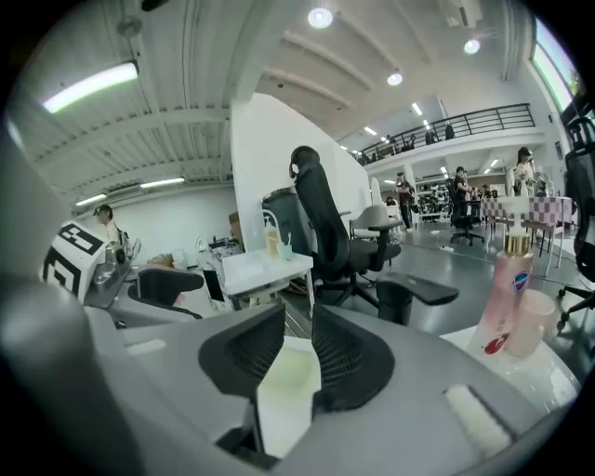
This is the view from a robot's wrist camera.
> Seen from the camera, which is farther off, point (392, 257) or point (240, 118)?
Comparing point (392, 257) with point (240, 118), the object at greater depth is point (240, 118).
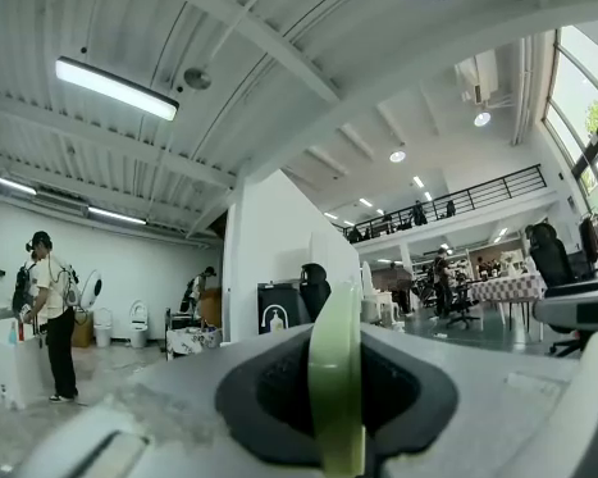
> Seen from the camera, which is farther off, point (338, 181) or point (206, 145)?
Comparing point (338, 181) with point (206, 145), the object at greater depth is point (338, 181).
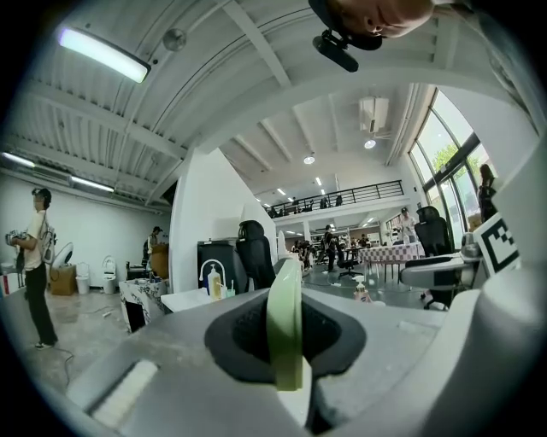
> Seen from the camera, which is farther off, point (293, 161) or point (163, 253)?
Comparing point (293, 161) with point (163, 253), the object at greater depth is point (293, 161).
